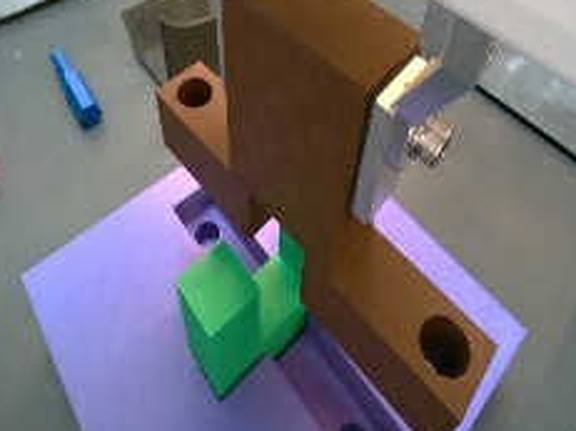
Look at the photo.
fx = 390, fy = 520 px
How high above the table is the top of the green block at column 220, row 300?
Its top is 109 millimeters up.
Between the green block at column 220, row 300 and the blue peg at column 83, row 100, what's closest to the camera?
The green block, by the look of it.
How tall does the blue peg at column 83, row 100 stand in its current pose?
I'd say 21 millimeters.
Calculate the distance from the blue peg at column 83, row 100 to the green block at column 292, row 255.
They're about 273 millimeters apart.
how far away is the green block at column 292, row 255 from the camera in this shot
Estimated at 238 millimeters.
